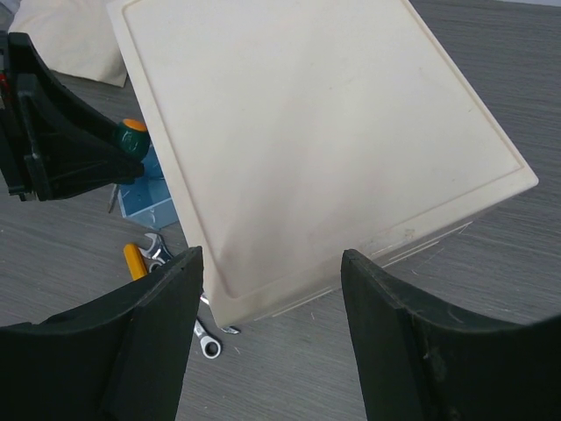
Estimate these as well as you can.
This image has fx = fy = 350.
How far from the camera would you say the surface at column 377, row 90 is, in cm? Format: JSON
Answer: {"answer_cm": 19}
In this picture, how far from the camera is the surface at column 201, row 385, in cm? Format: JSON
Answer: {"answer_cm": 39}
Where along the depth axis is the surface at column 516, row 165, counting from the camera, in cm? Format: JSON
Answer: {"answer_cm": 16}
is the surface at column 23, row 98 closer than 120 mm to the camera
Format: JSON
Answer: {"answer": false}
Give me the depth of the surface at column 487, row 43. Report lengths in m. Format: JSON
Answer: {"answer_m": 0.44}
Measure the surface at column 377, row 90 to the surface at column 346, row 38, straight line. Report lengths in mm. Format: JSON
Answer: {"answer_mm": 41}
